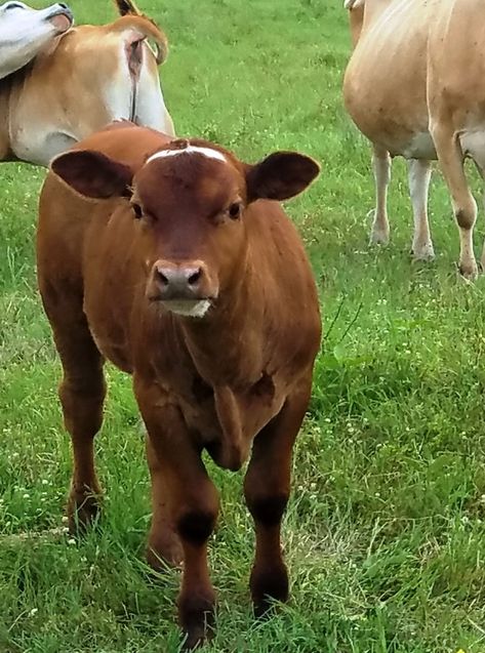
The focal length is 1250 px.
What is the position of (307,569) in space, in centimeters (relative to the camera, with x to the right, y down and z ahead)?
(21, 79, 405)

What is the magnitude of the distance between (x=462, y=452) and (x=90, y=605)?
1553mm

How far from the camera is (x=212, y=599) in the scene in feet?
12.2

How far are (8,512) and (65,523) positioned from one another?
0.68 feet

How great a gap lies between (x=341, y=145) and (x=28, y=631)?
8215mm

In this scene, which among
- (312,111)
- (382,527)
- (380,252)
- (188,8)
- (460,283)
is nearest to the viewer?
(382,527)

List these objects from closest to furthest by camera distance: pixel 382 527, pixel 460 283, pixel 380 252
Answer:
1. pixel 382 527
2. pixel 460 283
3. pixel 380 252

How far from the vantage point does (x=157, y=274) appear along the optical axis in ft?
9.77

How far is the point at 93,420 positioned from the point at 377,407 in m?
1.19

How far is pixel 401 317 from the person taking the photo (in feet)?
20.1

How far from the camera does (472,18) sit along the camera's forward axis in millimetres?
7180

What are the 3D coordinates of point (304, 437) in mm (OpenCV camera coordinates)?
(239, 429, 4848)

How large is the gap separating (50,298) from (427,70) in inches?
168

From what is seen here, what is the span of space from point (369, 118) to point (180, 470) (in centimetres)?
578

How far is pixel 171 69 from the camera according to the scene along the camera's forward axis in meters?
16.2

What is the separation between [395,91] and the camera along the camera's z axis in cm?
857

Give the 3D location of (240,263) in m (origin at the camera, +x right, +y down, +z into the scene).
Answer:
(-0.01, -0.17, 3.33)

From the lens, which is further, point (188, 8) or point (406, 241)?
point (188, 8)

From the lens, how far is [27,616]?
389 centimetres

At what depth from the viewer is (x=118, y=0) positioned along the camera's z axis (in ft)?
24.9

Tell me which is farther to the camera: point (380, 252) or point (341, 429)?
point (380, 252)

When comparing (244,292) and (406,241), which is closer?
(244,292)

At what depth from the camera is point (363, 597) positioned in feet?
12.7
